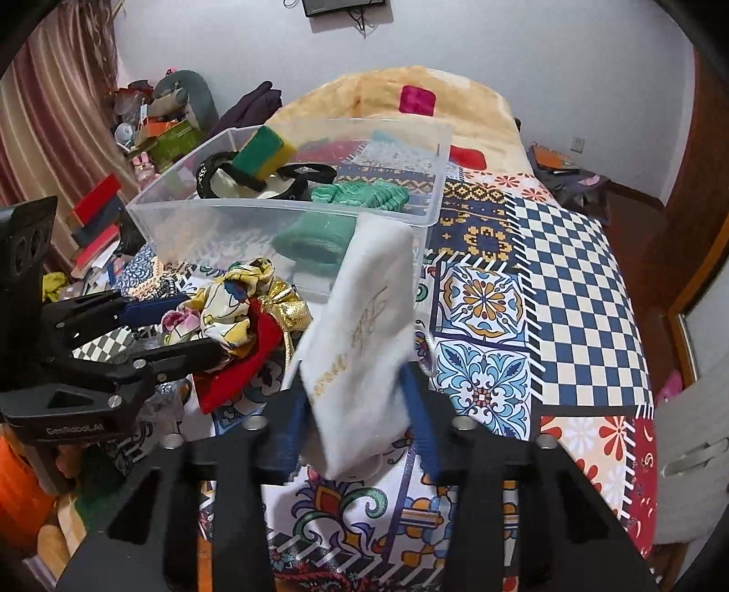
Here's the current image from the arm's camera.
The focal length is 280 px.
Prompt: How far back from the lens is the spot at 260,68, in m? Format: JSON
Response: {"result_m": 1.128}

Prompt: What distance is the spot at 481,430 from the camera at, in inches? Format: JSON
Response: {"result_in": 2.8}

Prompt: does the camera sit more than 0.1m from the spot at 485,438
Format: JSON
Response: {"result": false}

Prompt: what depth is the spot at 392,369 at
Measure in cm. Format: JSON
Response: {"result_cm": 11.2}

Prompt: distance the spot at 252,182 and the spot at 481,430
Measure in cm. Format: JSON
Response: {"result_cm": 26.9}

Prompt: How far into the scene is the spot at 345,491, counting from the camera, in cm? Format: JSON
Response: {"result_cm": 11.6}

